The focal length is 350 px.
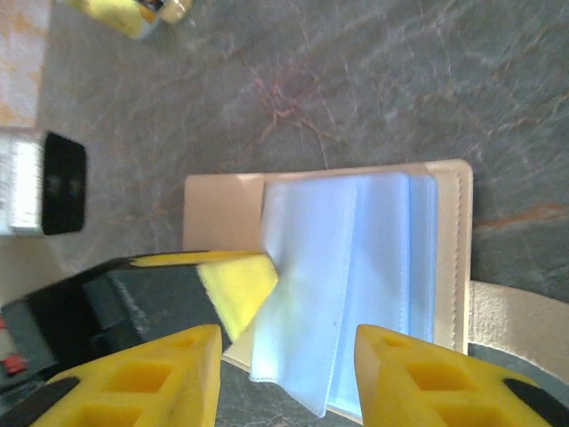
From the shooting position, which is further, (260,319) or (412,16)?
(260,319)

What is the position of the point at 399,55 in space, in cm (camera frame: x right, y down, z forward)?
(4.8, -6.7, 14.9)

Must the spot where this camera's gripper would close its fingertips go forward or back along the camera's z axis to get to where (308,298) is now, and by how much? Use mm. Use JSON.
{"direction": "forward", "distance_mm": 59}

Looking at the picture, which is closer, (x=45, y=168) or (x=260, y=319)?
(x=45, y=168)

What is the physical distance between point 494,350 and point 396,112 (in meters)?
0.097

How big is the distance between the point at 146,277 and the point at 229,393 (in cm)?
9.7

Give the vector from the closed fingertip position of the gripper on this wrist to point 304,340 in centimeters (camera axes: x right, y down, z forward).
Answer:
(0.7, 2.2, 5.9)

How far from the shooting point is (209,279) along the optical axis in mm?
136

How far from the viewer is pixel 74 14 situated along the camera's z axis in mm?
424

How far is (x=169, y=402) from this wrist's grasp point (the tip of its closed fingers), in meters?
0.041

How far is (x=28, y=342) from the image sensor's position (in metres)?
0.111

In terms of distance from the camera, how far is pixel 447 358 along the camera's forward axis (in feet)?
0.234

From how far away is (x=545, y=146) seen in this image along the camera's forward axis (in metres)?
0.113

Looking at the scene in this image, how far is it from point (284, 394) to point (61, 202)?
0.135m

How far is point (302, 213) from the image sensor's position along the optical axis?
0.520 feet

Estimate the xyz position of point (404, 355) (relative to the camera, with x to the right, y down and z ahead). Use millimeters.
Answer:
(25, 30, 73)

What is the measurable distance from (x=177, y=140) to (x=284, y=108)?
0.099 m

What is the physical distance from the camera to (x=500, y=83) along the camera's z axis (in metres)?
0.123

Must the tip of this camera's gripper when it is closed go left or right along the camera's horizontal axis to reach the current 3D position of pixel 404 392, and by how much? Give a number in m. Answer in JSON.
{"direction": "right", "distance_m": 0.020}

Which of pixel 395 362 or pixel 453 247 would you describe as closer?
pixel 395 362

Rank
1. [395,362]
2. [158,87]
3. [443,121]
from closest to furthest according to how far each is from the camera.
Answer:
[395,362] → [443,121] → [158,87]

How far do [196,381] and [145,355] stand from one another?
13 millimetres

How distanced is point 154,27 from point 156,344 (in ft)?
0.950

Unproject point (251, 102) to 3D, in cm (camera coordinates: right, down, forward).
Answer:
(-2.2, -6.3, 20.4)

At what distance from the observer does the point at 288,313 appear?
0.159 m

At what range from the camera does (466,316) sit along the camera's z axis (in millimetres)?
122

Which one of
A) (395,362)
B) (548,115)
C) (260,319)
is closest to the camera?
(395,362)
